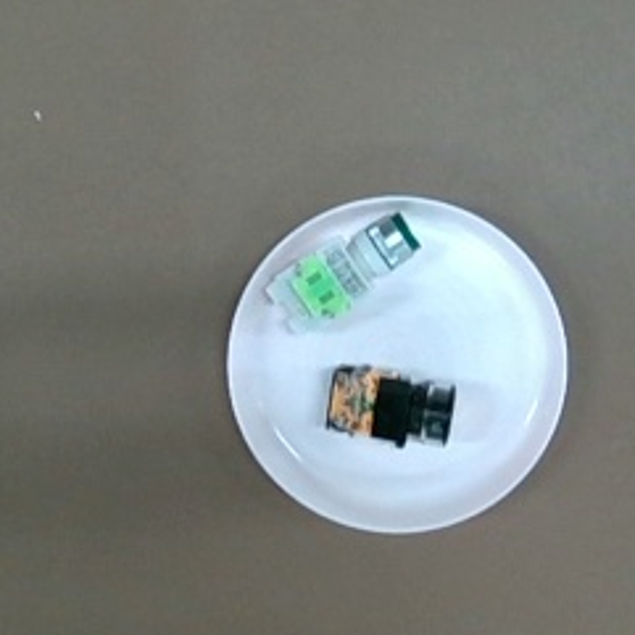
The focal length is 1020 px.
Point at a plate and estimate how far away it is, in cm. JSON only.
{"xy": [496, 438], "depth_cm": 56.9}
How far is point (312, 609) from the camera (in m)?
0.58
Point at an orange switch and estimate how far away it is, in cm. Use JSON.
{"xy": [393, 409], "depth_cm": 54.4}
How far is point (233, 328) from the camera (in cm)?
55.2
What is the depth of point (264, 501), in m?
0.58
